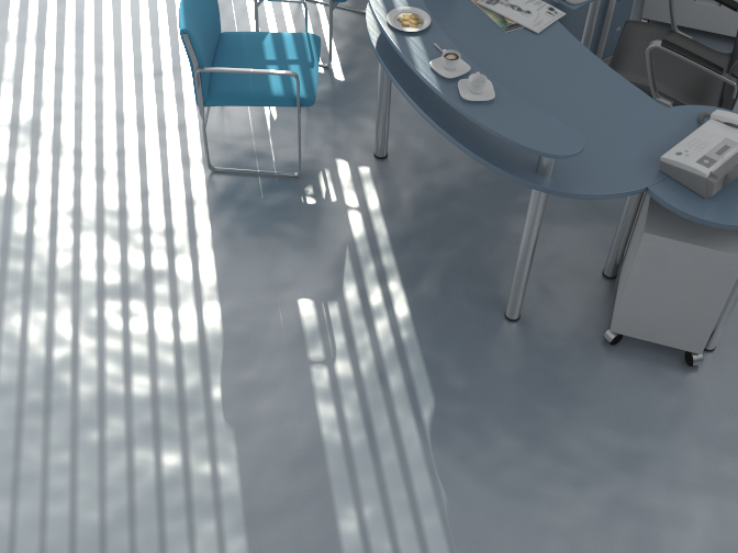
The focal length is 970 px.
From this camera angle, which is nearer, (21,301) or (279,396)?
(279,396)

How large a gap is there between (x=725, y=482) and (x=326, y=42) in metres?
2.89

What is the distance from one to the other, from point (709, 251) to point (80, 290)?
232 centimetres

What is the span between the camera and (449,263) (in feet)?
12.9

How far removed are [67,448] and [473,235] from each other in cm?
178

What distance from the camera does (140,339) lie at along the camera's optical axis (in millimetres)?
3636

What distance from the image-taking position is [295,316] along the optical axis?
3.73m

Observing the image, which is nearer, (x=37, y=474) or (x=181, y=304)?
(x=37, y=474)

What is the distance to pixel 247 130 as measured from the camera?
4453 mm

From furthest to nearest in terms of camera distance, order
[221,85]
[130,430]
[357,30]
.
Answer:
[357,30], [221,85], [130,430]

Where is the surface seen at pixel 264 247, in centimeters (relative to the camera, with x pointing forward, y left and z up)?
(397, 42, 12)

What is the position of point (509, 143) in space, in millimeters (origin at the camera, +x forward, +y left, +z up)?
(3097, -448, 427)

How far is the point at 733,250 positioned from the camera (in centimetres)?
320

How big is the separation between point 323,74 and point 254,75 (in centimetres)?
75

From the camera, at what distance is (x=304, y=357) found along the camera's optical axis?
11.8 ft

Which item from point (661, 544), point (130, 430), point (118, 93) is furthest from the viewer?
point (118, 93)

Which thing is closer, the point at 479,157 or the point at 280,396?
the point at 479,157

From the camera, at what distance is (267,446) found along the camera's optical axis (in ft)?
11.0

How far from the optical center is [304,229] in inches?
159

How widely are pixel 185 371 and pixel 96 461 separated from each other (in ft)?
1.46

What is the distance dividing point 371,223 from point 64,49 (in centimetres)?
185

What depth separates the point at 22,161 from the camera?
14.0 ft

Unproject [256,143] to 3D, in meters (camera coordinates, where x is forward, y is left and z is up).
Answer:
(4.40, 0.50, 0.60)
